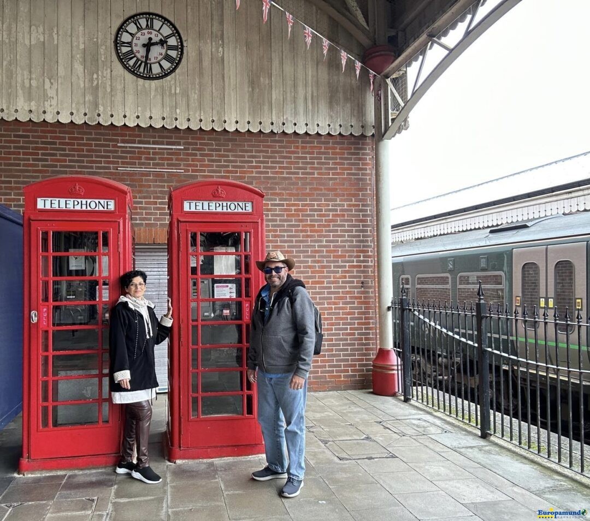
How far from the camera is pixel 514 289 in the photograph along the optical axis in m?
9.04

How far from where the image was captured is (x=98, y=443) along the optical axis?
4.68 m

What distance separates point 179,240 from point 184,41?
4.10m

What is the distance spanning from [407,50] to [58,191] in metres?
5.08

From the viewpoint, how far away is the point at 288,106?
25.7ft

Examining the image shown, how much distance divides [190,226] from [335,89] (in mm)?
4251

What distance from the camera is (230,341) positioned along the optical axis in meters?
4.94

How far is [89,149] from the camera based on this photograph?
7.29 metres

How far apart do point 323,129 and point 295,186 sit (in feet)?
3.24

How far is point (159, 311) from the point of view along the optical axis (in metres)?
7.86

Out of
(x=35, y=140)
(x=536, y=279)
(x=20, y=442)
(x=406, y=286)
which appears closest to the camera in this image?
(x=20, y=442)

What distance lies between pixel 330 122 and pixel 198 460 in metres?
5.31

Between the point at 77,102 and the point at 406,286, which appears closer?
the point at 77,102

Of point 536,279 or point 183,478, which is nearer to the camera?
point 183,478

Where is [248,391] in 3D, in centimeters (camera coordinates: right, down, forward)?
(-45, 126, 492)

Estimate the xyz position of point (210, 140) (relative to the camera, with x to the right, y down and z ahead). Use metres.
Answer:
(-1.27, -1.80, 7.64)

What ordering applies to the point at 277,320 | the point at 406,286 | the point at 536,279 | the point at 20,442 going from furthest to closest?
the point at 406,286
the point at 536,279
the point at 20,442
the point at 277,320

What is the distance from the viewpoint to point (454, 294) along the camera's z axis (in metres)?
10.6

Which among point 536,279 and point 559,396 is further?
point 536,279

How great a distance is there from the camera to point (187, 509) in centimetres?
380

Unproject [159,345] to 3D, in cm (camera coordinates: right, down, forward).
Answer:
(-205, 129, 773)

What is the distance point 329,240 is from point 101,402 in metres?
4.30

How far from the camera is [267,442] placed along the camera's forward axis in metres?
4.36
